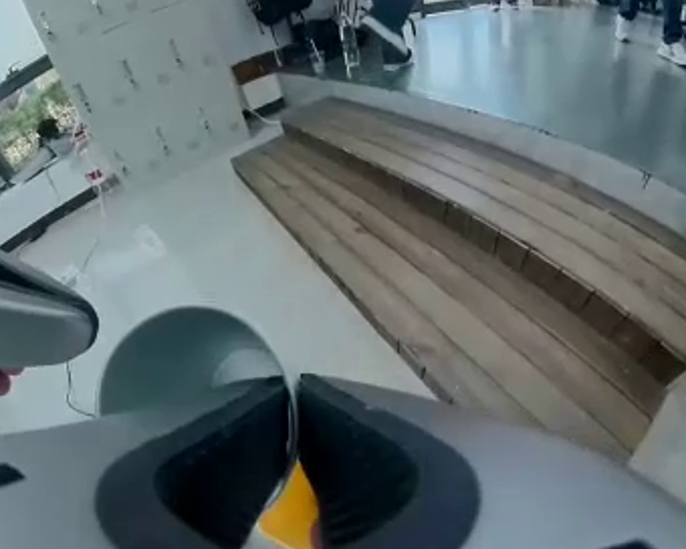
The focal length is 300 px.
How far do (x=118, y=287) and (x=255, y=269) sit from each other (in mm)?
644

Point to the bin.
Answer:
[287,511]

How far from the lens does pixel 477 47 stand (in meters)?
1.519

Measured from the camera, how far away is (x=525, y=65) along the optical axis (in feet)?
3.927

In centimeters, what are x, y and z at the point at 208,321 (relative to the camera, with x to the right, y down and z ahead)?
(-5.3, 2.0, 11.6)

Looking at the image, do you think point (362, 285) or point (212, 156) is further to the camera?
point (212, 156)

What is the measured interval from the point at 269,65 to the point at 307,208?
1.639m

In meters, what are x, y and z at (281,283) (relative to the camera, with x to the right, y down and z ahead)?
(-0.198, 0.032, 0.979)

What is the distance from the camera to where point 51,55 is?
0.878 meters

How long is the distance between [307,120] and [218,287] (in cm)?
93.2

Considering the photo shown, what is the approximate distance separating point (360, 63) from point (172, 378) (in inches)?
78.84

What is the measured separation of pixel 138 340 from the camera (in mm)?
109

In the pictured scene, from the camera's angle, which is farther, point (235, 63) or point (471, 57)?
point (235, 63)

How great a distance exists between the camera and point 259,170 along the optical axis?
1323 mm

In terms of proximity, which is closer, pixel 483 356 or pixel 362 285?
pixel 483 356

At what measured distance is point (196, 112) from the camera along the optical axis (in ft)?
5.099

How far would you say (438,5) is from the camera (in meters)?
2.712

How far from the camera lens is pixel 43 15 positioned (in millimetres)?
726
